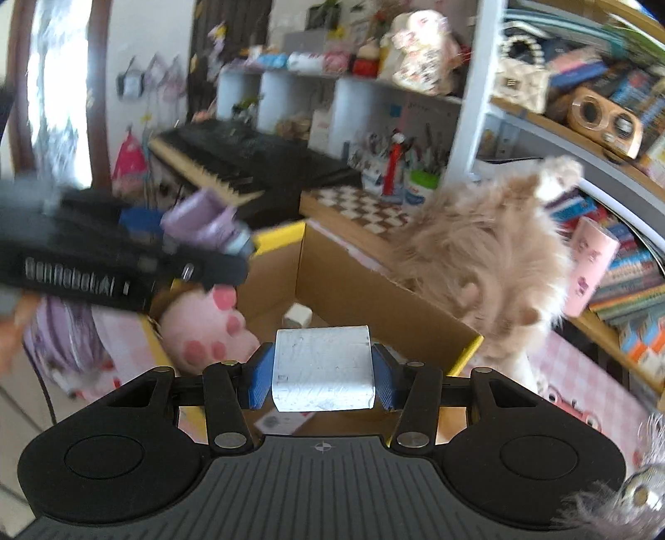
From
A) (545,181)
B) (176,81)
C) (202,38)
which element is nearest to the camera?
(545,181)

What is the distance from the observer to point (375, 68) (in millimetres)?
625

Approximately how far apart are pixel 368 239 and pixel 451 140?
17.70 inches

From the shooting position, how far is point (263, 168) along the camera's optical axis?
75.2 cm

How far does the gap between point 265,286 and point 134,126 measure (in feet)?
7.772

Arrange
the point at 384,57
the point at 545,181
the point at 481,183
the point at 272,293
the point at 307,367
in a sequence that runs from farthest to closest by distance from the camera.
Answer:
1. the point at 384,57
2. the point at 272,293
3. the point at 481,183
4. the point at 545,181
5. the point at 307,367

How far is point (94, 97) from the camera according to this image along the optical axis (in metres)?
1.562

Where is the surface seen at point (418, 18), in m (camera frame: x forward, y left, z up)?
(0.407, -0.181, 0.478)

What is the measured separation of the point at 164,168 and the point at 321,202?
24.17 inches

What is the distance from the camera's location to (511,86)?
0.386 metres

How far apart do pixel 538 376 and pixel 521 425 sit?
0.358 meters

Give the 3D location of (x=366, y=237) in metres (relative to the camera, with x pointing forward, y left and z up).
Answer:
(0.529, -0.078, 0.066)

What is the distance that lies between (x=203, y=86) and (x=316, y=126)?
1.503 meters

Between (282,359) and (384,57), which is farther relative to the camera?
(384,57)

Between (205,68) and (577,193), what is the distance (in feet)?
7.403

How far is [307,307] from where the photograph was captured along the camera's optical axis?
37.2 centimetres

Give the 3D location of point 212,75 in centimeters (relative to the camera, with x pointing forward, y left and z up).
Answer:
(167.0, 72.7, 133.9)

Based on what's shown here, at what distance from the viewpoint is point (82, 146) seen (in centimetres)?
176.1

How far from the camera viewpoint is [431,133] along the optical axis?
0.750 m

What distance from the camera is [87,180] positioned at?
1956mm

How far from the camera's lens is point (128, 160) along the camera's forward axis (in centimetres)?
196.8

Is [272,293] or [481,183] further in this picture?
[272,293]

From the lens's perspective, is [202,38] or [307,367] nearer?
[307,367]
